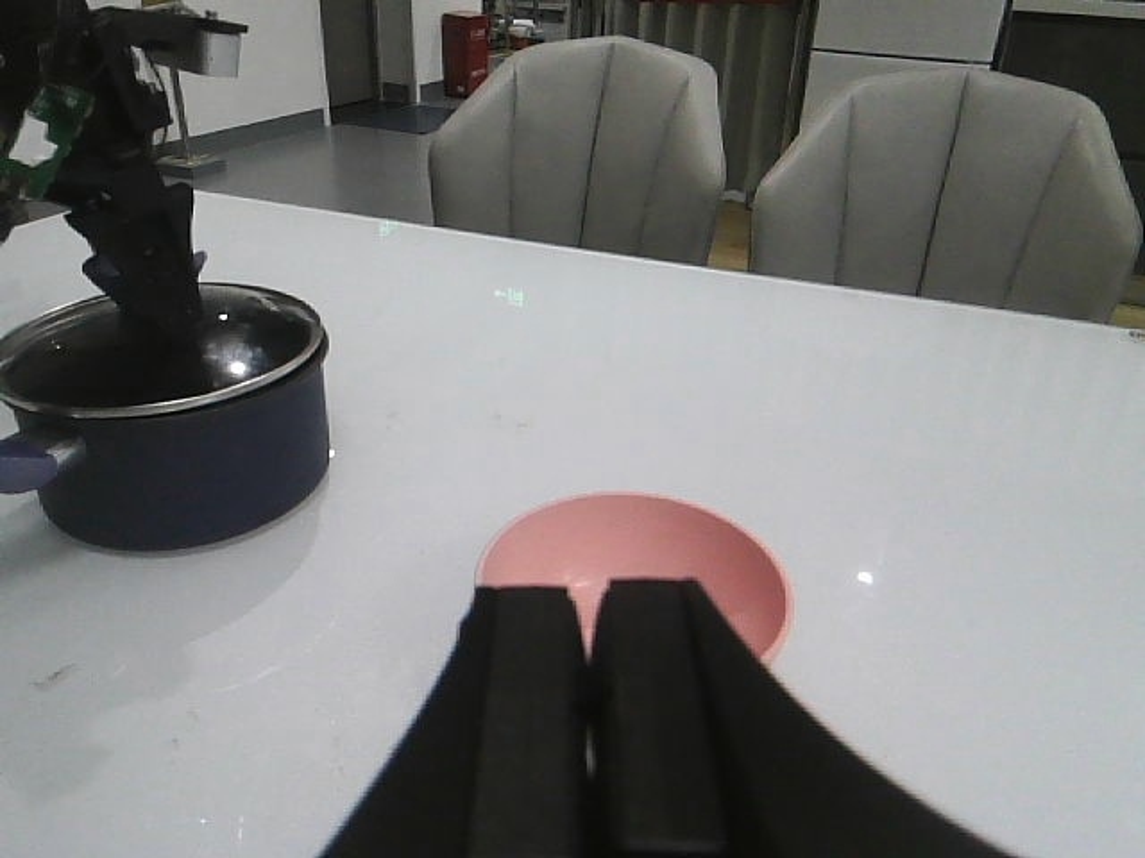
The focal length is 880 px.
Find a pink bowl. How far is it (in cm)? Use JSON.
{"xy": [578, 544], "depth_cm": 43.0}
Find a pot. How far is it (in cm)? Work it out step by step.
Location: (156, 445)
Opposite edges: (164, 338), (164, 549)
Size in pixels = 549 - 338 = 211 px
True size: about 11.2 cm
Distance from the camera = focal length * true size / size in pixels = 880 * 11.2 / 211 = 46.7 cm
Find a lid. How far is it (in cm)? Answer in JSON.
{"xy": [81, 361], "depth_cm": 45.7}
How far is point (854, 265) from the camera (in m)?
1.286
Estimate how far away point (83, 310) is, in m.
0.524
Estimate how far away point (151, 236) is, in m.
0.435
